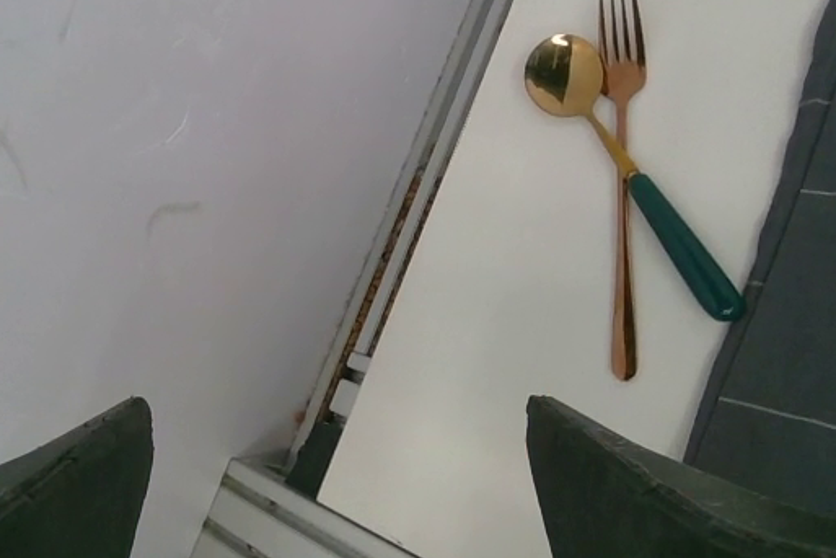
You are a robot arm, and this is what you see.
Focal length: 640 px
Which way must you shift to be aligned with the dark grey checked cloth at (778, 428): left or right?
A: left B: right
-> B
Project the fingertip-to-gold spoon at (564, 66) vector onto the approach axis: how long is it?
A: 13.7 centimetres B: 24.3 centimetres
-> B
From the fingertips, how far forward (along the gripper axis) is the copper fork?
A: 55.1 centimetres B: 11.6 centimetres C: 25.3 centimetres
-> C
How far left/right must the TCP travel to sit in line with the copper fork?
A: 15.5 centimetres left B: 15.5 centimetres right
-> B
Could you work out how far sideways the hand must move to line up with the gold spoon?
A: 12.0 centimetres left B: 12.0 centimetres right
-> B
In the approach direction, what's the distance between the fingertips and the dark grey checked cloth?
A: 7.7 centimetres B: 5.2 centimetres C: 11.5 centimetres D: 3.5 centimetres
-> B
